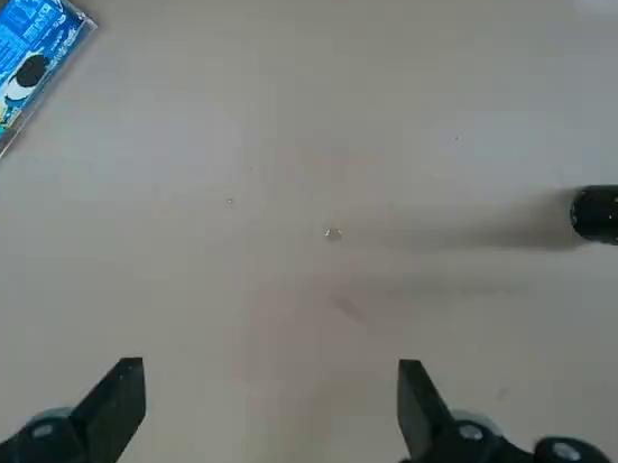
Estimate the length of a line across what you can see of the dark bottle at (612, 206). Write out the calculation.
Real span ~ 8.2 cm
Edges: (612, 185), (612, 243)
Apparent span = 243 - 185 = 58 px
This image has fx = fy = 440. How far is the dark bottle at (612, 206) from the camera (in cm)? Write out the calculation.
Depth = focal length * real span / apparent span = 440 * 8.2 / 58 = 62.2 cm
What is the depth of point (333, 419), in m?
0.66
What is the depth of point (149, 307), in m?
0.63
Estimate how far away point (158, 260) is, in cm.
62.5
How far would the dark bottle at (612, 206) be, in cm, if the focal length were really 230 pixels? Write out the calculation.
Depth = focal length * real span / apparent span = 230 * 8.2 / 58 = 32.5 cm
